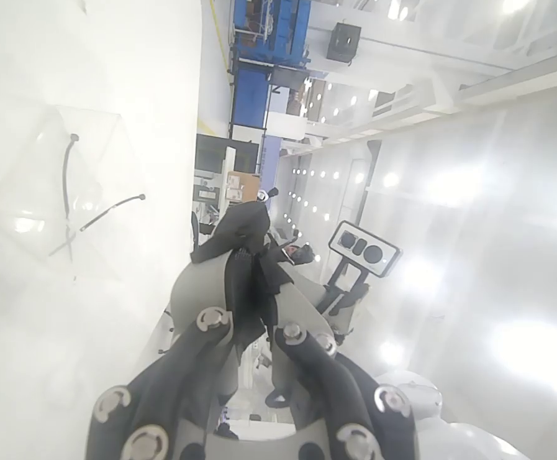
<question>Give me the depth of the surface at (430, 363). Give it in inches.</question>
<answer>Around 167.4 in.</answer>
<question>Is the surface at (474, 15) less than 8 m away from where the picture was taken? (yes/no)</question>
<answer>yes</answer>
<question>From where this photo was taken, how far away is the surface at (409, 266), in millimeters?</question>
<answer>Approximately 5040 mm.</answer>
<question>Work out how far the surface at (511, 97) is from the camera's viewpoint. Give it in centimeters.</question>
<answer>It's roughly 440.1 cm from the lens.</answer>
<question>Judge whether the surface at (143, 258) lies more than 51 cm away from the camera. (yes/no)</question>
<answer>no</answer>
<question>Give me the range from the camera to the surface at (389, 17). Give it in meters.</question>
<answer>Looks like 4.940 m.</answer>
